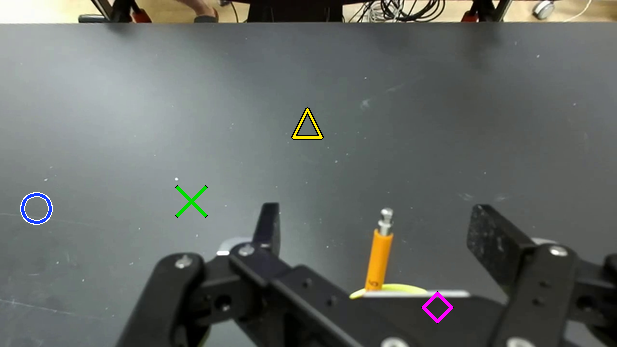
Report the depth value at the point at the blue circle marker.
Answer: about 12.1 inches
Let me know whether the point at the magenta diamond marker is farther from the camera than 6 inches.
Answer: nope
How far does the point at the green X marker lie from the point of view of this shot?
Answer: about 12.0 inches
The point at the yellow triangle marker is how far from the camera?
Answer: about 13.4 inches
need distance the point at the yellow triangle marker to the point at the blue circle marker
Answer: about 9.8 inches
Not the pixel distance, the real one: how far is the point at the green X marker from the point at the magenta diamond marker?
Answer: about 10.0 inches
